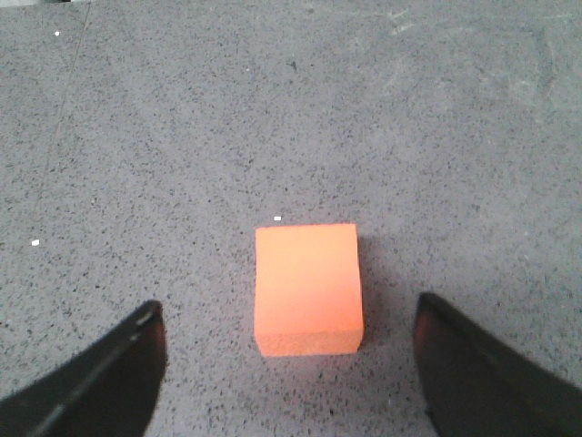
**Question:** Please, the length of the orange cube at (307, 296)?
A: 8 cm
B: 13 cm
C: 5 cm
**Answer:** A

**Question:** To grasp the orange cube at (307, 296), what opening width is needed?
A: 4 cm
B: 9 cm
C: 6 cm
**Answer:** C

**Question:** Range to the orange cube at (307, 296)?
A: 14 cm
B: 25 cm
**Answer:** B

